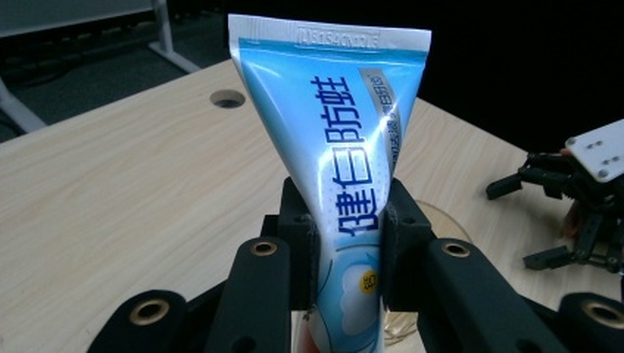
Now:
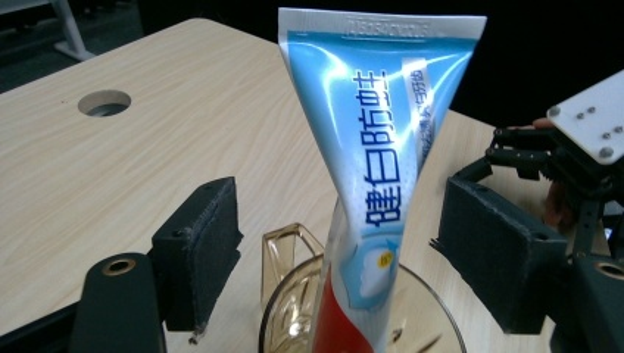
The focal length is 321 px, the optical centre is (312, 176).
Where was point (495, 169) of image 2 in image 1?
[524, 185]
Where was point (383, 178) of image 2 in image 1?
moved
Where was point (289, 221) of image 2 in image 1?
hidden
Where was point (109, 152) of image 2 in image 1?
[233, 133]
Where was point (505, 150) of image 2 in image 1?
[534, 170]
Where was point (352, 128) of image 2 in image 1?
moved
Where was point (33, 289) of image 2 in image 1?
[194, 211]
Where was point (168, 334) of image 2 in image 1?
hidden
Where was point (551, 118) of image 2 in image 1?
[568, 146]
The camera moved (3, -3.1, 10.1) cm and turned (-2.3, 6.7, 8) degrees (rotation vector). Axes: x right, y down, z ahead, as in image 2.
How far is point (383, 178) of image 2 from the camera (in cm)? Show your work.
Match in image 1: it moved, so can't triangulate
Depth by eye ~ 8.6 cm
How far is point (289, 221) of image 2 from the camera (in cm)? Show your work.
Match in image 1: hidden, so can't triangulate
Depth by eye ~ 26.8 cm
